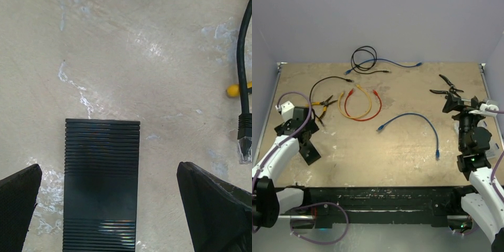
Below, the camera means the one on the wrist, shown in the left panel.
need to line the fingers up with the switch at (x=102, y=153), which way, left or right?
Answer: Left.
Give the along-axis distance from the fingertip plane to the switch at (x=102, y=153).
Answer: 35 millimetres.
